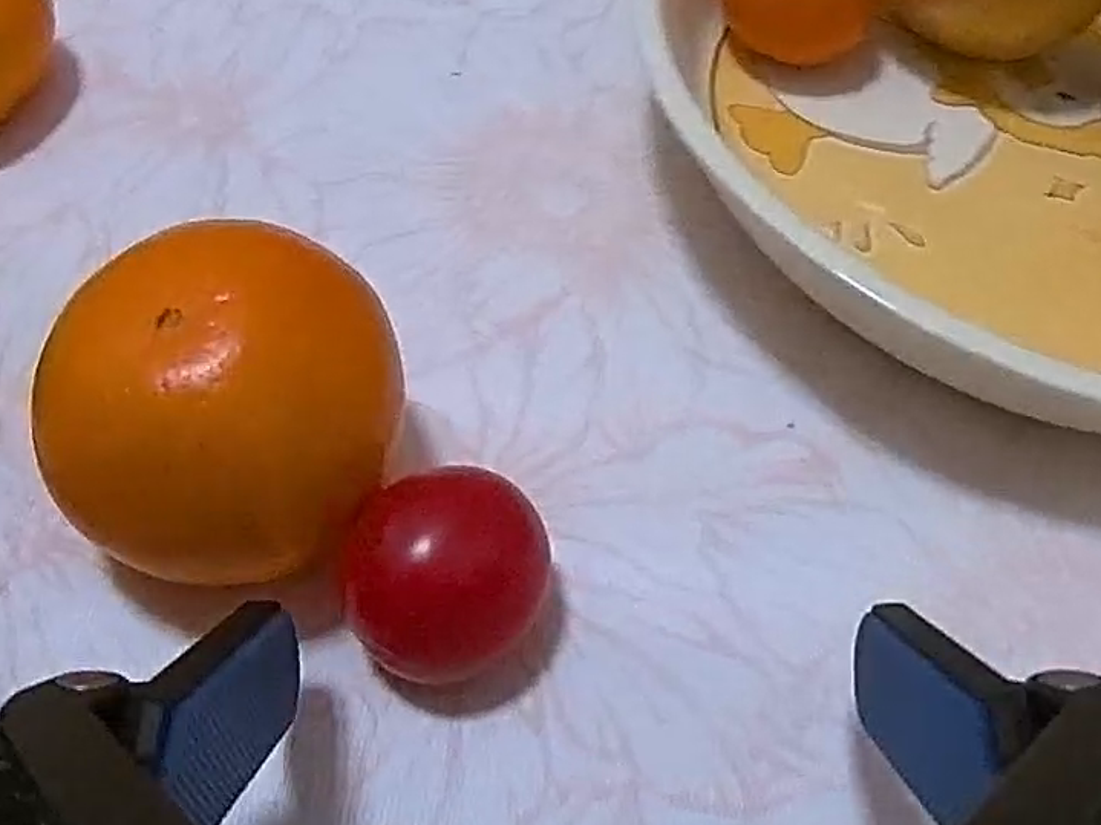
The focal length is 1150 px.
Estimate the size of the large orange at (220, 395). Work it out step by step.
Actual size: about 5.8 cm
Opposite edges: (113, 557), (320, 247)
Apparent size = sqrt((320 - 113)^2 + (557 - 247)^2) = 373 px
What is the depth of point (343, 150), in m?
0.251
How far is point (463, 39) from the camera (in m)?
0.277
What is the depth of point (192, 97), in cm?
26.2
